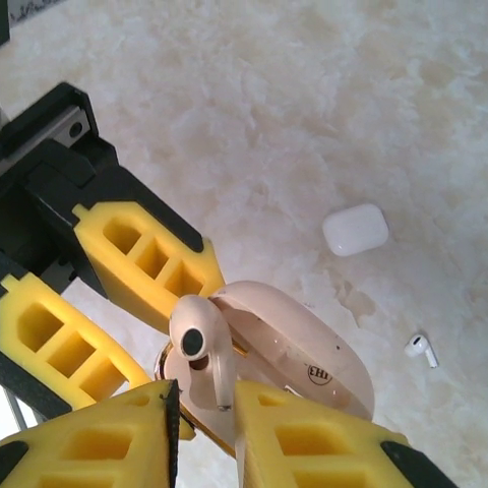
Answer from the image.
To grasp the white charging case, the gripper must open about 6 cm.
